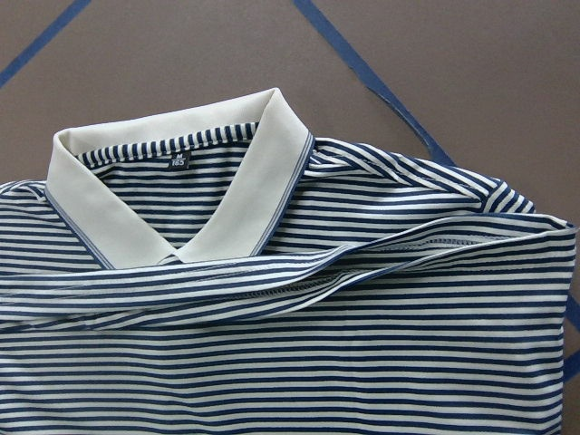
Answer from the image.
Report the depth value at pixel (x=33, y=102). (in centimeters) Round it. 32 centimetres.
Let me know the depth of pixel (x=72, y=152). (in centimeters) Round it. 29 centimetres.
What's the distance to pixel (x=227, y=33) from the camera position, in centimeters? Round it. 29 centimetres.
